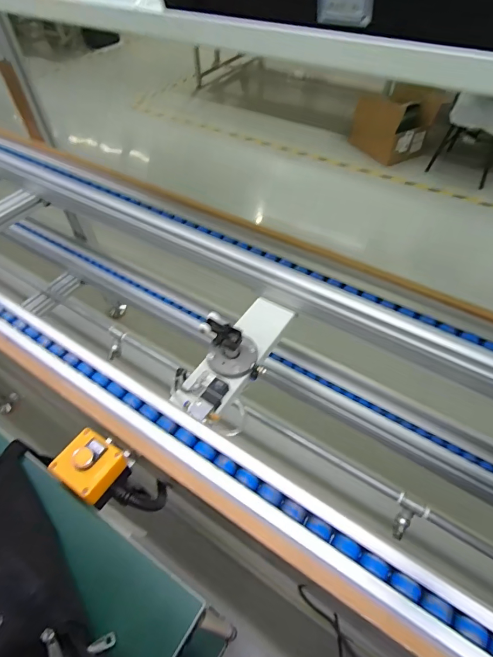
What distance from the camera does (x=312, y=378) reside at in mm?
1043

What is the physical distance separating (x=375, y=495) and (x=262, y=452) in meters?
0.307

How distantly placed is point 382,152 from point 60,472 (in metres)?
2.731

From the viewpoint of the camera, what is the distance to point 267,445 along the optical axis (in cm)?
106.8

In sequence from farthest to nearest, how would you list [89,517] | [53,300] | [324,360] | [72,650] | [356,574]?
[53,300] → [324,360] → [89,517] → [356,574] → [72,650]

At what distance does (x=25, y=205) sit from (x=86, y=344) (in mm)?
532

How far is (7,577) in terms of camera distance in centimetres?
40.6

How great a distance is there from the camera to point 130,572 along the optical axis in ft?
1.615

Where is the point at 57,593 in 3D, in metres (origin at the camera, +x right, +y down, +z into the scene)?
(-0.205, 0.287, 0.420)

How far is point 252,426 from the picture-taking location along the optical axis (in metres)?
1.057

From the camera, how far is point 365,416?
1003 millimetres

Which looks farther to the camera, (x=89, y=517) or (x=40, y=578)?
(x=89, y=517)

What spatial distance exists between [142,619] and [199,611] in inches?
2.66

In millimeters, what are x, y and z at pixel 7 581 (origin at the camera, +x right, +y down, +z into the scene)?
(-251, 265, 405)

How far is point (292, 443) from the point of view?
104.8 cm

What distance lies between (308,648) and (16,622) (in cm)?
82.0

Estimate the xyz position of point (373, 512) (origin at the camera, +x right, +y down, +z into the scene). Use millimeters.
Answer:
(325, 472, 989)

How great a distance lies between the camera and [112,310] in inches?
69.98

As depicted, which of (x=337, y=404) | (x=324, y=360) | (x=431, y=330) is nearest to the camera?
(x=431, y=330)

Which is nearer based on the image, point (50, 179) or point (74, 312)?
point (50, 179)

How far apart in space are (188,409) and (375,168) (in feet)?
8.107

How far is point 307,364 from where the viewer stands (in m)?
1.128

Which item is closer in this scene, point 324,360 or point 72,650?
point 72,650
